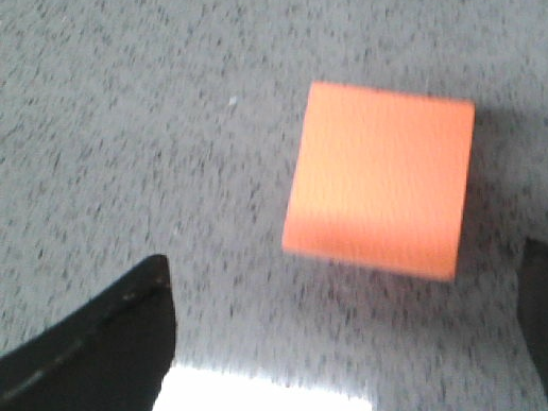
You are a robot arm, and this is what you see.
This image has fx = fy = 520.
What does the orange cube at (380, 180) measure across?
6 cm

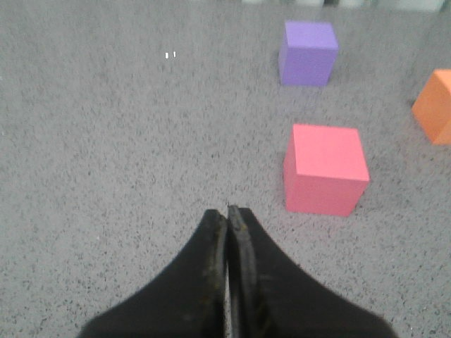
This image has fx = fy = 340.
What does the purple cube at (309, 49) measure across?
7 cm

